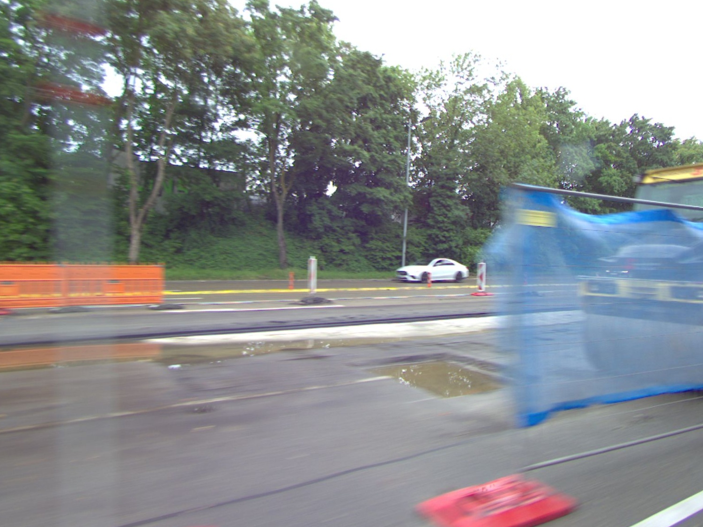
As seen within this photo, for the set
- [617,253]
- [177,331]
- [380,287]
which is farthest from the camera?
[380,287]

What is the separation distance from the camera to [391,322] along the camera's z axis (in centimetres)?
1052

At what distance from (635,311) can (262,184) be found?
3296 cm

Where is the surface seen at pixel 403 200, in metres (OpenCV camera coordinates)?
(3.36, -3.90, 29.96)

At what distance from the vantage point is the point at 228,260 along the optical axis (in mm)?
24502

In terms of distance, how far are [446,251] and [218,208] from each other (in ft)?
51.4

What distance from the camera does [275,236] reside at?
27828mm

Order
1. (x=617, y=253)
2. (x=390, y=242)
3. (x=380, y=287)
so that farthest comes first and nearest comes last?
(x=390, y=242), (x=380, y=287), (x=617, y=253)

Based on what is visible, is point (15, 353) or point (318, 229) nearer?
point (15, 353)

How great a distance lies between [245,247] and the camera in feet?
83.6

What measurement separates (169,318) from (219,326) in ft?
4.67

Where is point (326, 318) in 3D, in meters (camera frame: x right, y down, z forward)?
(-0.57, 1.17, 10.30)

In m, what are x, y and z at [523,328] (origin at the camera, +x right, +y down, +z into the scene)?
(1.18, 0.43, 3.21)

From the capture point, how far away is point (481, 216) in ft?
131

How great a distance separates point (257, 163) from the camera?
36.4 m

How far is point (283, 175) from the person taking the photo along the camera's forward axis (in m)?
30.8

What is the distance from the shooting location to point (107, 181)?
967 inches

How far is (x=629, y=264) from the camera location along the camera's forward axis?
12.5ft

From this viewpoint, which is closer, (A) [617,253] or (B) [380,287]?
(A) [617,253]

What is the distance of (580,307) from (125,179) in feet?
88.8

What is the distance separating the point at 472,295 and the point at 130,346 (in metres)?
11.5

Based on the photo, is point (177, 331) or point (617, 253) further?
point (177, 331)

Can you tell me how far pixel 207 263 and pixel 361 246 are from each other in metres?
10.4
